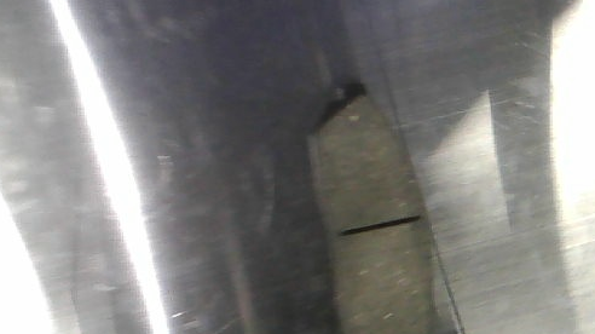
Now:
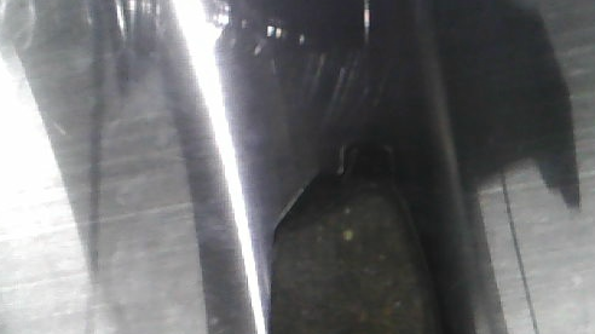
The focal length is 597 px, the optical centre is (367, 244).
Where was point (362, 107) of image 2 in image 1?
[370, 69]
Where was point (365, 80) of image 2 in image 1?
[371, 56]
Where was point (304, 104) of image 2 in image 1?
[340, 69]
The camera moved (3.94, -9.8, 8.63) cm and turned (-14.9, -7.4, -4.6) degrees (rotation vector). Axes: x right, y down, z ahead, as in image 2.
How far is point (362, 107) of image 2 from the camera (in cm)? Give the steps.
In image 1: (370, 69)
Lens distortion: small
Corrected for the turn = (370, 69) rotated by (14.9, 7.4, 4.6) degrees = (476, -117)
Disparity in y = -117 - 107 = -224 px
Pixels from centre = -117 - 244 = -361 px
Depth = (focal length * move down - pixels from centre * move ahead) / disparity = (597 * (-9.8) - (-361) * 8.63) / (-224) = (-5850.6 - (-3115.43)) / (-224) = -2735.17 / (-224) = 12.2 cm
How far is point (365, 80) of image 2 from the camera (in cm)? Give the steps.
In image 1: (371, 56)
Lens distortion: small
Corrected for the turn = (371, 56) rotated by (14.9, 7.4, 4.6) degrees = (479, -134)
Disparity in y = -134 - 80 = -214 px
Pixels from centre = -134 - 244 = -378 px
Depth = (focal length * move down - pixels from centre * move ahead) / disparity = (597 * (-9.8) - (-378) * 8.63) / (-214) = (-5850.6 - (-3262.14)) / (-214) = -2588.46 / (-214) = 12.1 cm
